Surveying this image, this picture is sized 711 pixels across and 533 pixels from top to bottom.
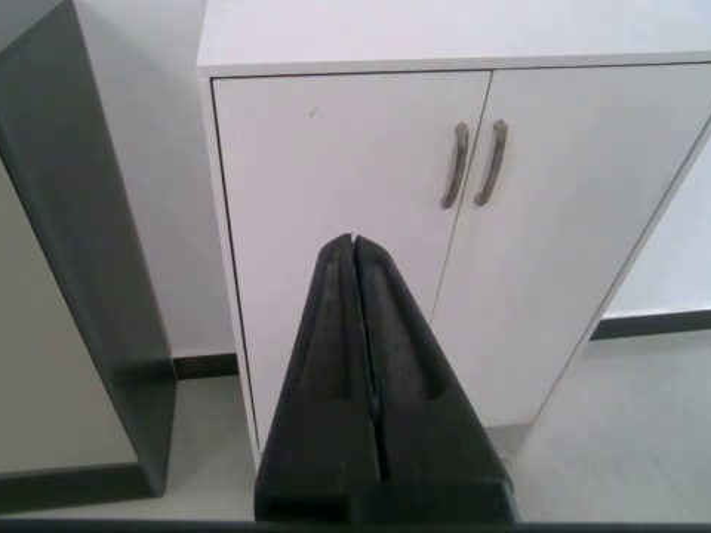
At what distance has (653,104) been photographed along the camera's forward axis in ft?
1.738

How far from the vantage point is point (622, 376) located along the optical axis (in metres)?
1.178

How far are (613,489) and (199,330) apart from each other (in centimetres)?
89.4

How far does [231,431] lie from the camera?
97.8 centimetres

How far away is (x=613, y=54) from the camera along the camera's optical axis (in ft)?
1.598

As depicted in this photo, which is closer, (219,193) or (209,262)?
(219,193)

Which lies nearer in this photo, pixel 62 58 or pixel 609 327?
pixel 62 58

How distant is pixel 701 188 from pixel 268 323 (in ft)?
3.048

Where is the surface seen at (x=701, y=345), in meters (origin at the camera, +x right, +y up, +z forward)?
(0.861, -0.199, 1.267)

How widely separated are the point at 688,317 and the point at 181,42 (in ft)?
4.407

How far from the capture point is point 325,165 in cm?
48.9

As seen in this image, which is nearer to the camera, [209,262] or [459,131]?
[459,131]

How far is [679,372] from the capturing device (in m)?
1.204

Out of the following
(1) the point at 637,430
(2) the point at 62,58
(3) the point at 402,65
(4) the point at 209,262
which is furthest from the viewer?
(1) the point at 637,430

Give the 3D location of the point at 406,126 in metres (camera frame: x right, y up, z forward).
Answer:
(0.049, 0.138, 0.482)

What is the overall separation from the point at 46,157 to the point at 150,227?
1.073 feet

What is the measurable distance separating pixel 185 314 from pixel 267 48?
2.125ft

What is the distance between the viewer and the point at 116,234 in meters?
0.699

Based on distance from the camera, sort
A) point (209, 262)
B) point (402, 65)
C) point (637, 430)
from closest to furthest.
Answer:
1. point (402, 65)
2. point (209, 262)
3. point (637, 430)

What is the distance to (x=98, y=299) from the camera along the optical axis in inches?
24.18

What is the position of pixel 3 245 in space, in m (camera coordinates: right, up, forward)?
(-0.366, 0.023, 0.469)

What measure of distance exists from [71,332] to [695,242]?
1.247 metres

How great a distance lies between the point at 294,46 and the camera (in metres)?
0.448
